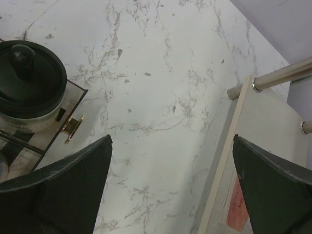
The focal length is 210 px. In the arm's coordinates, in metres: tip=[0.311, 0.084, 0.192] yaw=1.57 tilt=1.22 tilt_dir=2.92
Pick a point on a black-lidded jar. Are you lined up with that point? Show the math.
Black-lidded jar: at (27, 84)
Spot straight below the gripper: (106, 159)
Gap right in the picture ≈ -0.094 m
Gap up in the picture ≈ 0.047 m
Picture right, in the arm's axes = (cos(yaw), sin(yaw)) = (cos(1.57), sin(1.57)) = (0.001, 1.000)
Picture up, in the arm's axes = (-sin(yaw), cos(yaw)) = (-1.000, 0.001)
Move = gap right × picture right + gap up × picture up = -0.094 × (0.001, 1.000) + 0.047 × (-1.000, 0.001) = (-0.047, -0.094) m
New position = tip + move = (0.311, 0.084) + (-0.047, -0.094) = (0.264, -0.010) m
Length of the move = √((-0.047)² + (-0.094)²) = 0.105 m
Lined up (within 0.02 m)? 0.105 ≥ 0.02, so no
